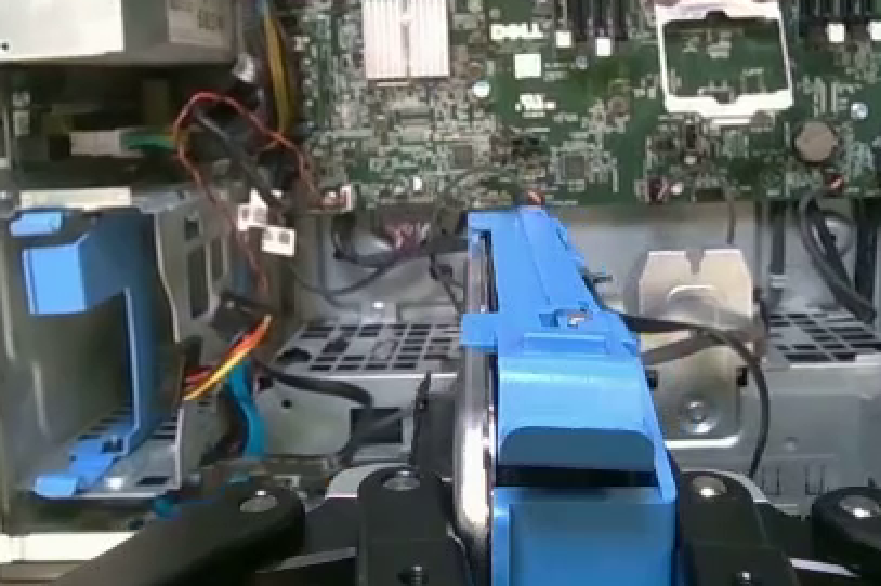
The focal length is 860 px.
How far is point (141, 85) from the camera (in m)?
0.437
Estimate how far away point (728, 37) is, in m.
0.443
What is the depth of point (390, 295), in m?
0.477
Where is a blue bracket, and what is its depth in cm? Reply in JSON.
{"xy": [585, 535], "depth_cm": 10.1}
